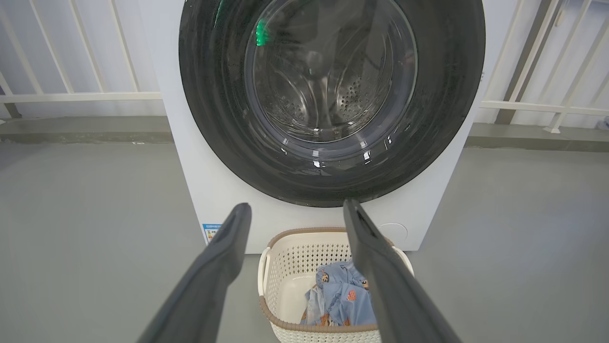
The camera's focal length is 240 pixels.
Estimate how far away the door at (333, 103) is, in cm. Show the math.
Real size ≈ 46.5 cm
Edge pixels: (188, 103), (471, 103)
Apparent size = 471 - 188 = 283 px
Distance from the camera = focal length * real size / apparent size = 240 * 46.5 / 283 = 39.4 cm
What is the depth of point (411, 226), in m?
0.588
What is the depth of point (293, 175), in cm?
45.9
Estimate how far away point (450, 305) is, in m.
0.526
